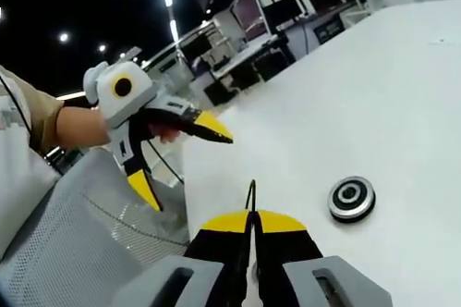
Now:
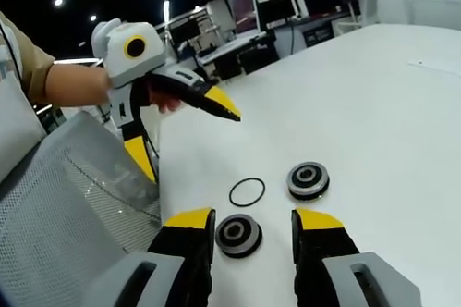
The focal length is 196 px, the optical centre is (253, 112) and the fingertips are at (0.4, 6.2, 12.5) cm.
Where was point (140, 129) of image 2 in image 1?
[141, 163]
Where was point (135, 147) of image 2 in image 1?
[138, 181]
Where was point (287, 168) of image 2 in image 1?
[326, 188]
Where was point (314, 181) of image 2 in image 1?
[359, 201]
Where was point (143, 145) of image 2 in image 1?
[145, 178]
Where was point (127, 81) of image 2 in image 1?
[123, 120]
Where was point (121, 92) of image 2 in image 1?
[120, 130]
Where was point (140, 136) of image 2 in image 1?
[141, 170]
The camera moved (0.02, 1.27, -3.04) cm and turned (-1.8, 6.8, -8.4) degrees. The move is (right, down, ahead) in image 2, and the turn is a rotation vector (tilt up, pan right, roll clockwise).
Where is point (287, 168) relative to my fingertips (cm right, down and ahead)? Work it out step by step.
In image 1: (326, 188)
Lens distortion: too large to triangulate
Depth ≈ 22.6 cm
Right of the camera ≈ 4.1 cm
Down from the camera ≈ 6.7 cm
From the fingertips = (right, down, depth) - fingertips = (4.1, 6.7, 22.6) - (0.4, 6.2, 12.5) = (3.7, 0.5, 10.1) cm
Between the fingers? no
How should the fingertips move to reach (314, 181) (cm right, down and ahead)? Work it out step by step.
In image 1: (359, 201)
Lens distortion: too large to triangulate
Depth ≈ 17.2 cm
Right of the camera ≈ 5.8 cm
Down from the camera ≈ 6.6 cm
From the fingertips = (right, down, depth) - fingertips = (5.8, 6.6, 17.2) - (0.4, 6.2, 12.5) = (5.4, 0.4, 4.7) cm
Between the fingers? no
